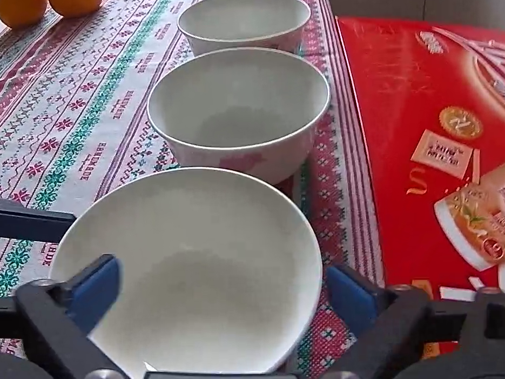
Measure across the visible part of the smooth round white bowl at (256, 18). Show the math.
Physical size ≈ 10.9 cm
Edges: (177, 25), (307, 20)
Size in pixels = √((307 - 177)² + (25 - 20)²) = 130 px
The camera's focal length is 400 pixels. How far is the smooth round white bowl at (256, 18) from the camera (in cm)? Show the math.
Depth = focal length · physical size / size in pixels = 400 · 10.9 / 130 = 33.5 cm
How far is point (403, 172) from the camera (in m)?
0.262
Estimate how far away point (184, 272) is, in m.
0.177
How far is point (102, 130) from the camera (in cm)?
31.4
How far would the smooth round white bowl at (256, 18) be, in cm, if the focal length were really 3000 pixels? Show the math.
Depth = focal length · physical size / size in pixels = 3000 · 10.9 / 130 = 251.5 cm
